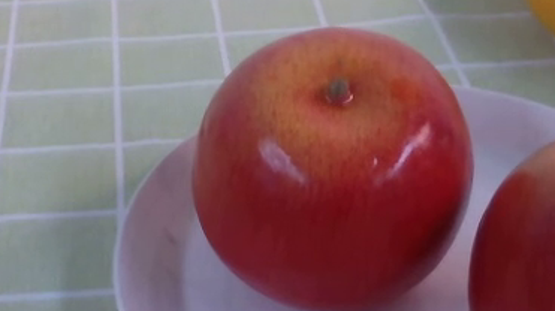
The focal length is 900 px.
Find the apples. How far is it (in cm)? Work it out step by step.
Position in the image: (332, 165)
Opposite edges: (305, 307), (360, 31)
Span in pixels = √((360 − 305)² + (307 − 31)²) = 281 px
Real span ≈ 7.9 cm
Depth = focal length × real span ÷ span in pixels = 900 × 7.9 ÷ 281 = 25.3 cm
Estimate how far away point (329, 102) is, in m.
0.238
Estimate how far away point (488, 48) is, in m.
0.395
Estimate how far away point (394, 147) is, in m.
0.232
